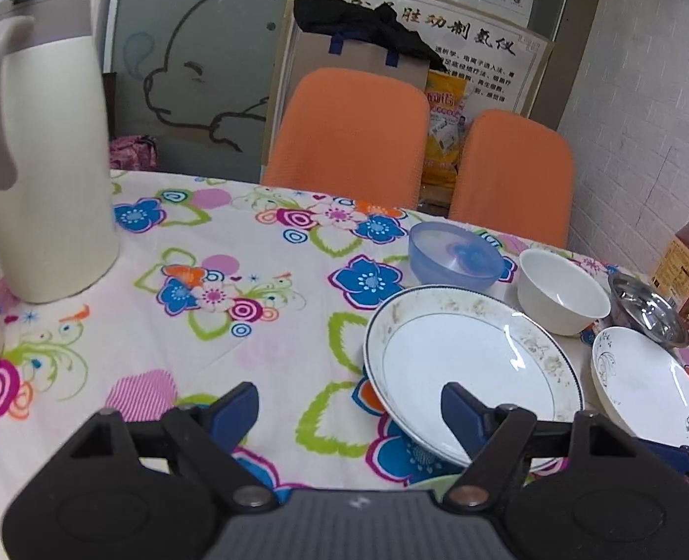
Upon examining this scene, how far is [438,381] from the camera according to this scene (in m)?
0.260

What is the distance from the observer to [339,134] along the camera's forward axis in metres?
0.841

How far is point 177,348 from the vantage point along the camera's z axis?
242 mm

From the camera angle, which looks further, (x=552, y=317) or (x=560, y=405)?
(x=552, y=317)

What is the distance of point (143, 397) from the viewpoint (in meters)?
0.203

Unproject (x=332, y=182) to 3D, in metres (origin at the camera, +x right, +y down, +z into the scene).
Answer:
(-0.030, -0.239, 0.879)

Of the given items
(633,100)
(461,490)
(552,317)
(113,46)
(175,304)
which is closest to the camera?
(461,490)

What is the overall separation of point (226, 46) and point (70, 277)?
50.69 inches

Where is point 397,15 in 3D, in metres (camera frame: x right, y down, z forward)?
(0.171, -0.939, 1.048)

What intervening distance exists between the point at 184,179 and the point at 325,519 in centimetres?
50.2

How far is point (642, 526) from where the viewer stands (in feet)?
0.118

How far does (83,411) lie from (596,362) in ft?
1.343

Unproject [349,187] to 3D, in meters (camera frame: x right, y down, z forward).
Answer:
(0.011, -0.225, 0.879)

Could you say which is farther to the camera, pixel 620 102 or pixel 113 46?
pixel 113 46

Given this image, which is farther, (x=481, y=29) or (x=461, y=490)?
(x=481, y=29)

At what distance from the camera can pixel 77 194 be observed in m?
0.228

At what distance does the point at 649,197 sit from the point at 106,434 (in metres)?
1.125

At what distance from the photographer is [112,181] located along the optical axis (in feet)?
1.424

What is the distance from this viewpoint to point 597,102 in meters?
0.950

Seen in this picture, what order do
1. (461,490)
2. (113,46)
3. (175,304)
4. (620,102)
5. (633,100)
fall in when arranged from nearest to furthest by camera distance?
(461,490) → (175,304) → (633,100) → (620,102) → (113,46)

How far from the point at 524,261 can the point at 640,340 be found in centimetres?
17.2

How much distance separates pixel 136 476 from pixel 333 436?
16.9 cm

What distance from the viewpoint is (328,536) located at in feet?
0.156
